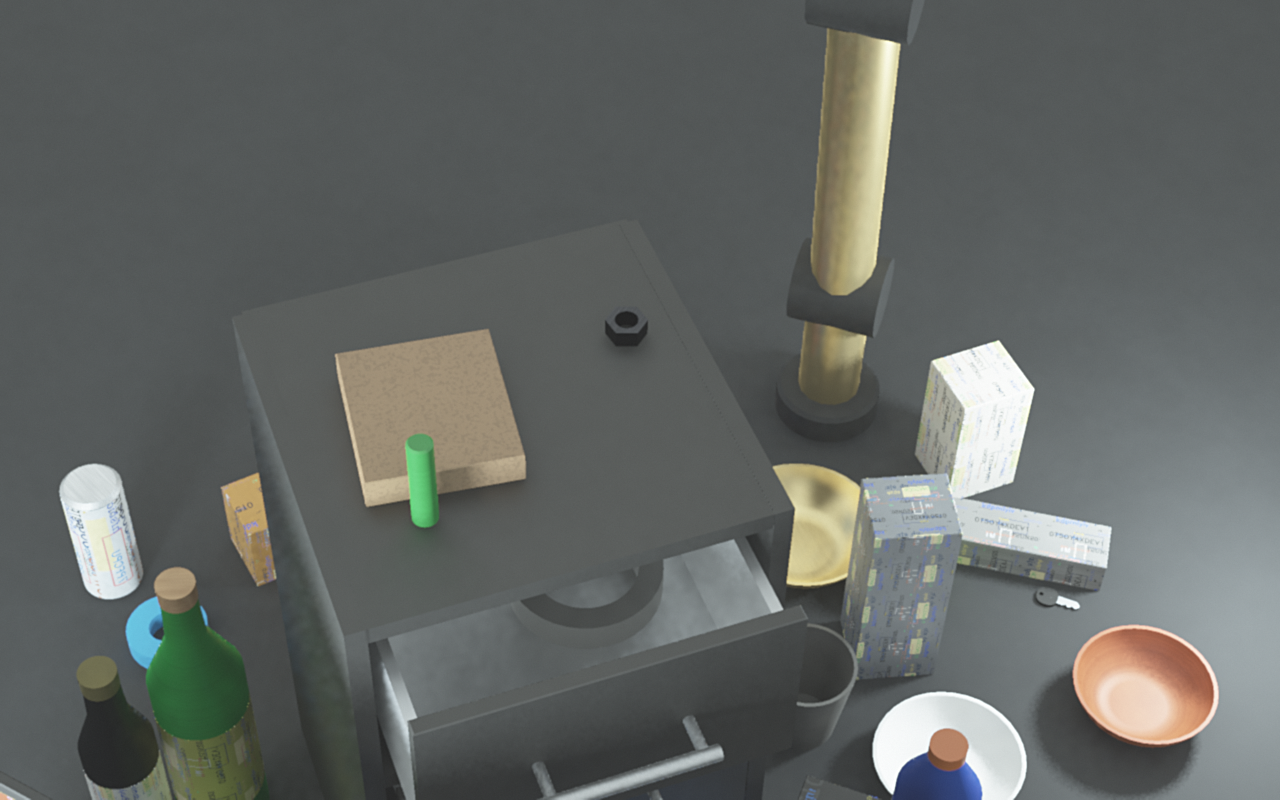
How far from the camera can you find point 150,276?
2.243 metres

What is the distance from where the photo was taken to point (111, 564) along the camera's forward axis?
6.298ft

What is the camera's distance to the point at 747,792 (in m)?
1.630

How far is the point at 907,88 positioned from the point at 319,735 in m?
1.146

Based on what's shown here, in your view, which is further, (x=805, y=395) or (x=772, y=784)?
(x=805, y=395)

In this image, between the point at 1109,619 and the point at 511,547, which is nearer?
the point at 511,547

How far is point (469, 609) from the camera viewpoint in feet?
4.399

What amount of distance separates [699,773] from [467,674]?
178 millimetres

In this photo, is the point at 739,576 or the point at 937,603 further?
the point at 937,603

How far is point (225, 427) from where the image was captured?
6.899 ft

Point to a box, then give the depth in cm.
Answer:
[432,404], 141.3 cm

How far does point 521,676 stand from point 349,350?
0.255 m

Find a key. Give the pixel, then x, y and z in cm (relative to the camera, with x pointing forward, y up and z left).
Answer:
(1053, 599), at (197.7, -18.3, -38.0)

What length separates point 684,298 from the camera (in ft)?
7.340

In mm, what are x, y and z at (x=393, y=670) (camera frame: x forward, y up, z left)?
(1351, -170, 155)

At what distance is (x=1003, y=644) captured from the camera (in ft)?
6.383

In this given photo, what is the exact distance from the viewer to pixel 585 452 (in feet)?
4.654

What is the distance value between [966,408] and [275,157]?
85.7cm

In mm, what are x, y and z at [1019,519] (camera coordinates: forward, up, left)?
(1998, -111, -352)
